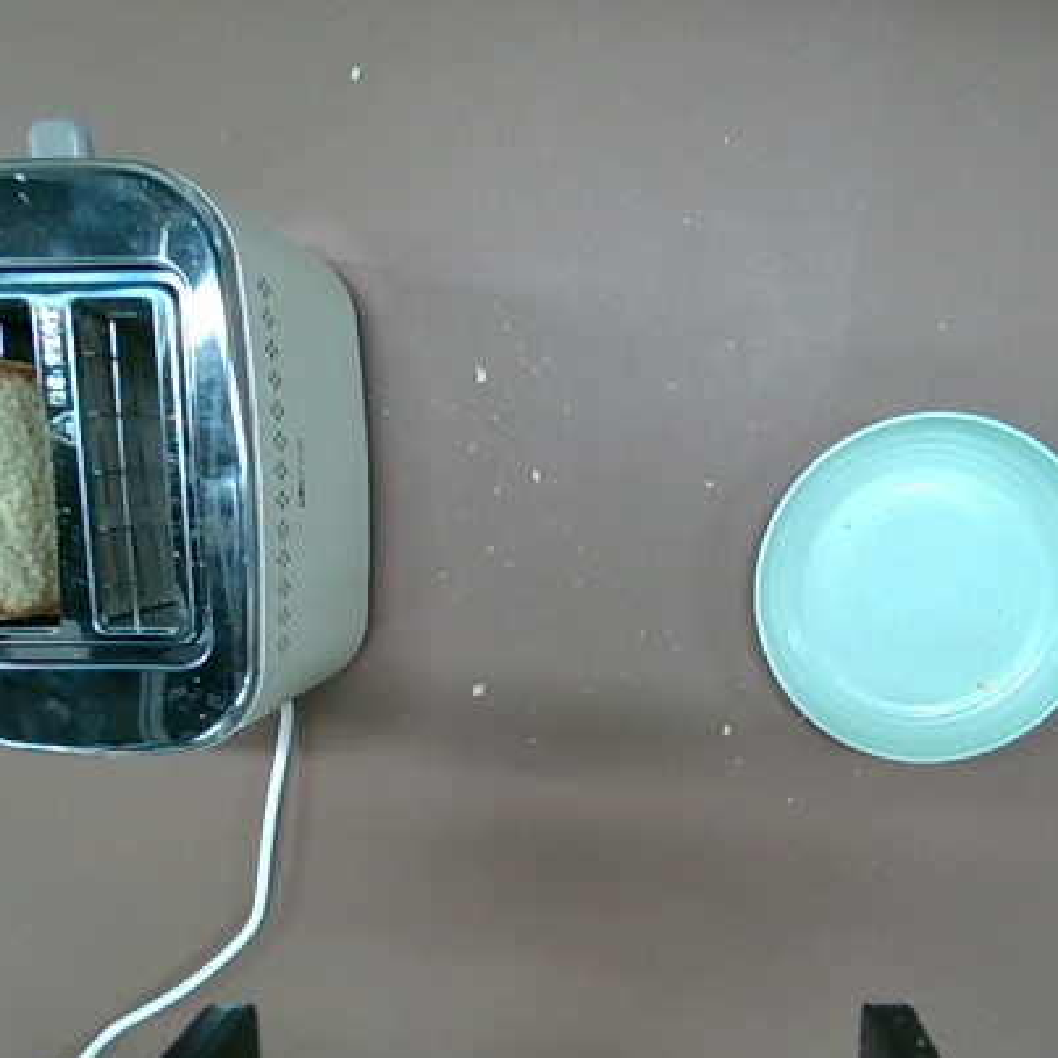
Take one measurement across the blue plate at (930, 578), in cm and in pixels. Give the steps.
Physical span ≈ 19.7 cm
Edges: (933, 413), (933, 760)
Span in pixels = 760 - 413 = 347 px
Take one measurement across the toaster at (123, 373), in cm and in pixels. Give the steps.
Physical span ≈ 23.9 cm
Edges: (107, 161), (152, 748)
Span in pixels = √((152 - 107)² + (748 - 161)²) = 589 px
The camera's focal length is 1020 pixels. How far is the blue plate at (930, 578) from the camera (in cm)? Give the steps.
Depth = focal length · physical span / span in pixels = 1020 · 19.7 / 347 = 57.9 cm
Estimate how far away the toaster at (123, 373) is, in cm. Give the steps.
Depth = focal length · physical span / span in pixels = 1020 · 23.9 / 589 = 41.4 cm
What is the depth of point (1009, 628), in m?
0.58
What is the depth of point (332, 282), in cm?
53.5
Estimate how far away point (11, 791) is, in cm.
64.0
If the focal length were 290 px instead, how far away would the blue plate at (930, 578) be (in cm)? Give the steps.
Depth = focal length · physical span / span in pixels = 290 · 19.7 / 347 = 16.5 cm
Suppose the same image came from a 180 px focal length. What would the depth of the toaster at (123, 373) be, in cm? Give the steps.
Depth = focal length · physical span / span in pixels = 180 · 23.9 / 589 = 7.3 cm
